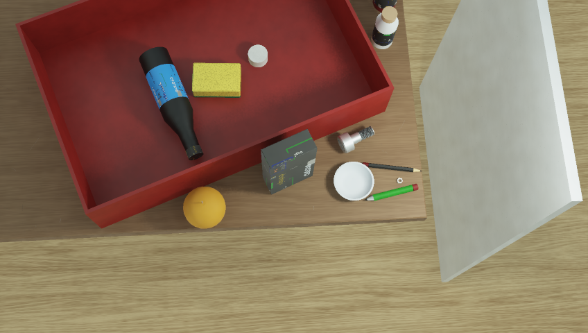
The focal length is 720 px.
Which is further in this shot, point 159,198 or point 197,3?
point 197,3

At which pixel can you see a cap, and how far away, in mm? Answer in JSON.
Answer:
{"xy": [258, 55], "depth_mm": 1452}

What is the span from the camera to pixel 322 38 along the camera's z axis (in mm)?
1492

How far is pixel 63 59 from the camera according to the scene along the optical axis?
146.5 cm

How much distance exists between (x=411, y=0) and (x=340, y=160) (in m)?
1.338

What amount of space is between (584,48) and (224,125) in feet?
5.376

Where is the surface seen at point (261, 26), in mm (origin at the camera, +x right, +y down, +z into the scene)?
(-68, -290, 1497)

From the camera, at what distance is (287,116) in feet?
4.725

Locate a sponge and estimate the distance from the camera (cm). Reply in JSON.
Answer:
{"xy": [216, 80], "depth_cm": 142.3}

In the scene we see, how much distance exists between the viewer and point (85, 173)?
1397 millimetres

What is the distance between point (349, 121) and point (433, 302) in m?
1.054

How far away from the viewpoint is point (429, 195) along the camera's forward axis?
7.781 feet

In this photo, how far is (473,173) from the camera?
187.5cm

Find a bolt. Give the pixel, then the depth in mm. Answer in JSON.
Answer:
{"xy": [353, 139], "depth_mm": 1403}

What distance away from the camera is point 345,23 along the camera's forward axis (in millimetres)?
1447

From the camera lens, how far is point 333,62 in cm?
147.7

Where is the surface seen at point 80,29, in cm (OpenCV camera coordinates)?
(-43.0, -27.6, 145.4)

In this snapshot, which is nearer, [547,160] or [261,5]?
[547,160]

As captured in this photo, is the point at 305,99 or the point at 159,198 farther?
the point at 305,99

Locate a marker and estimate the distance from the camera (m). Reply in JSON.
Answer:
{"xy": [393, 192], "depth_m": 1.390}

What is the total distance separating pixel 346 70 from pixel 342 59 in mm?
26
